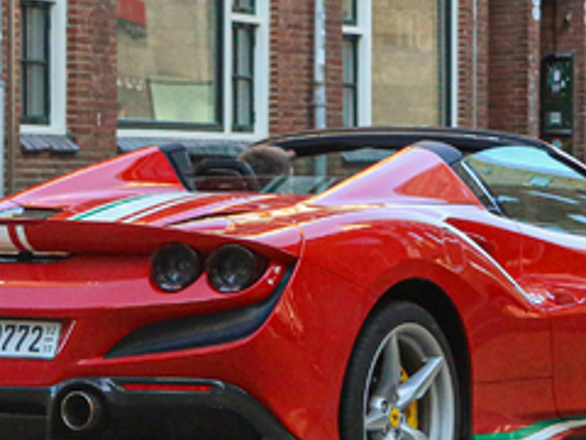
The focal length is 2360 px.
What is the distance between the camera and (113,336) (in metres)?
6.87

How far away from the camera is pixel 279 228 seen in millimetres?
6939

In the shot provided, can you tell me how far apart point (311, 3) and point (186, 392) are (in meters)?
14.6

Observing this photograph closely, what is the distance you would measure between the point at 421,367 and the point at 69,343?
117 centimetres

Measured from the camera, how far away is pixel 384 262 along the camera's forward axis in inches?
281

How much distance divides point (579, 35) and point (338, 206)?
1921cm

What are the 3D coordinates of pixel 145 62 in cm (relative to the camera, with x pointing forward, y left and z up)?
(1929, 121, 128)

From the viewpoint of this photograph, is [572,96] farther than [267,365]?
Yes

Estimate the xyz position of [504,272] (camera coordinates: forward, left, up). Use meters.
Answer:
(7.78, -0.70, -0.17)

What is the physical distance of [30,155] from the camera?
17.8 m

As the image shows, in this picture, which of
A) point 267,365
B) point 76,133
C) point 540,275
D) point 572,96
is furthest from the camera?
point 572,96

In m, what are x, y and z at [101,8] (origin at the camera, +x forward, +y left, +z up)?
(18.42, 1.49, 1.64)

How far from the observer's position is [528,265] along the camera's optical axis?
794 cm

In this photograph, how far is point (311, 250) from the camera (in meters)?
6.89

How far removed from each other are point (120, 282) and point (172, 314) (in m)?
0.21

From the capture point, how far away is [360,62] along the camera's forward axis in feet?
73.3

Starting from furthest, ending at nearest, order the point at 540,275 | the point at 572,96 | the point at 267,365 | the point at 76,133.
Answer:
the point at 572,96 → the point at 76,133 → the point at 540,275 → the point at 267,365

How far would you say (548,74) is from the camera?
25.4m

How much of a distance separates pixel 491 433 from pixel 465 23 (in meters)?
16.3

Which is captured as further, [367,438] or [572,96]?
[572,96]

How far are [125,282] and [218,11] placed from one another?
13357mm

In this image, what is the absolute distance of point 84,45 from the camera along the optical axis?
18242mm

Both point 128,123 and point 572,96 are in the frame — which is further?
point 572,96
